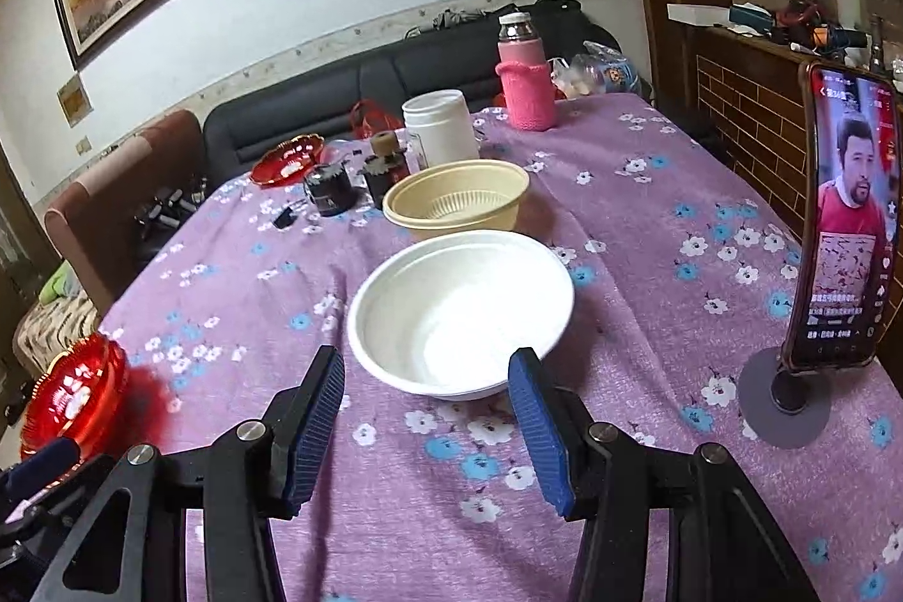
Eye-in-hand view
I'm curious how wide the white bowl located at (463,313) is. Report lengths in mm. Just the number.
147

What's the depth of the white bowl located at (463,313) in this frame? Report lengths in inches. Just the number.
12.1

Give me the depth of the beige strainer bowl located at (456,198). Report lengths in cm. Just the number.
44.5

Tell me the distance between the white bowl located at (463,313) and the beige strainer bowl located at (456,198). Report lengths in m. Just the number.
0.176

